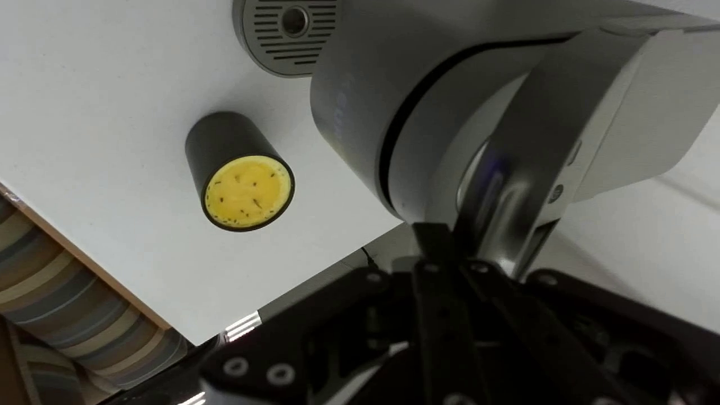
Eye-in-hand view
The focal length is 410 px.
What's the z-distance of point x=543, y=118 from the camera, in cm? 15.1
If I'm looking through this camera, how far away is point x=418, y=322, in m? 0.095
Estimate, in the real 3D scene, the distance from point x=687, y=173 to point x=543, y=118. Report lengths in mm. 679
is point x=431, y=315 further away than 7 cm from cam Yes.
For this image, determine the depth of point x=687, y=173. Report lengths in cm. 65.6
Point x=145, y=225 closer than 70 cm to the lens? Yes.
